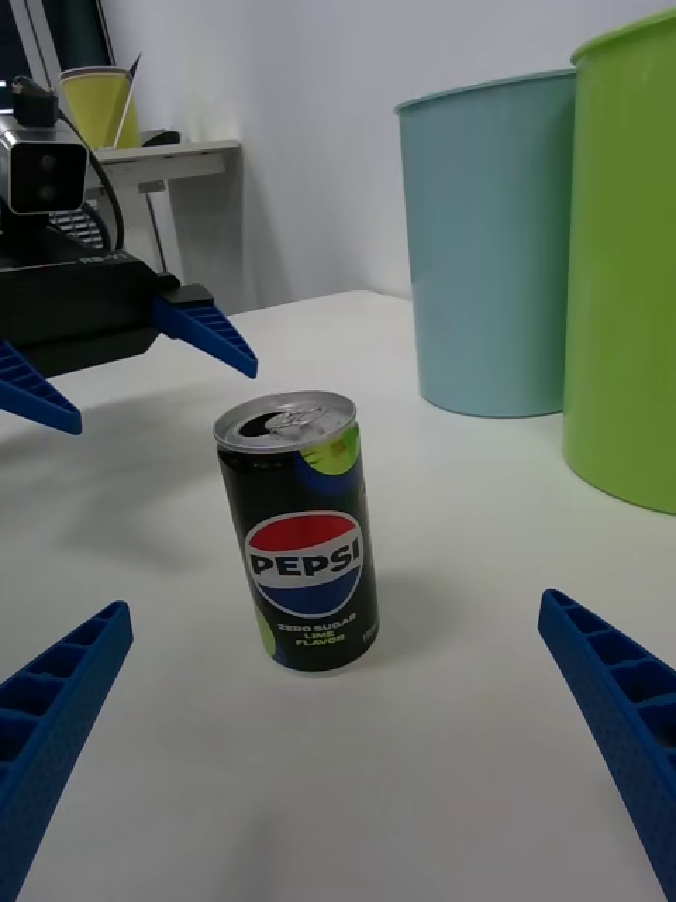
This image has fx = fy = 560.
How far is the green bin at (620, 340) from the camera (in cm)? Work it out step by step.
Physical span ≈ 21.6 cm
Edge pixels: (620, 30), (620, 496)
Apparent span = 496 - 30 = 466 px
Depth = focal length × physical span / apparent span = 560 × 21.6 / 466 = 26.0 cm
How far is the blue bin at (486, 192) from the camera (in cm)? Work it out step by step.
Physical span ≈ 21.6 cm
Edge pixels: (485, 85), (511, 416)
Apparent span = √((511 - 485)² + (416 - 85)²) = 332 px
Depth = focal length × physical span / apparent span = 560 × 21.6 / 332 = 36.4 cm
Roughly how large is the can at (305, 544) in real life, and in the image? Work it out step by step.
Physical span ≈ 11.0 cm
Edge pixels: (280, 393), (326, 670)
Apparent span = √((326 - 280)² + (670 - 393)²) = 281 px
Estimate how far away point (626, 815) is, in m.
0.16
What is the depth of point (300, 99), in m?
1.03
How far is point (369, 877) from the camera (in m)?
0.15
